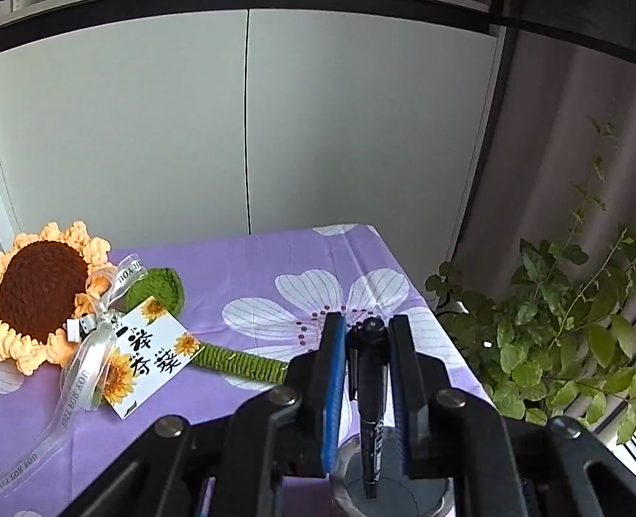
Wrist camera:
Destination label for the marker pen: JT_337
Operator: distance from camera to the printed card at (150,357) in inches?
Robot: 12.5 inches
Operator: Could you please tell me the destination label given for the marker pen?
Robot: JT_337
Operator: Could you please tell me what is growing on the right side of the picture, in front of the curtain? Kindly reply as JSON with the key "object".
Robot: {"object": "leafy green plant"}
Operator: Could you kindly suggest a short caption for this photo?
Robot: Robot gripper beside a crocheted sunflower
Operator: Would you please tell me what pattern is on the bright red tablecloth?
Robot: The tablecloth is purple, with white flowers.
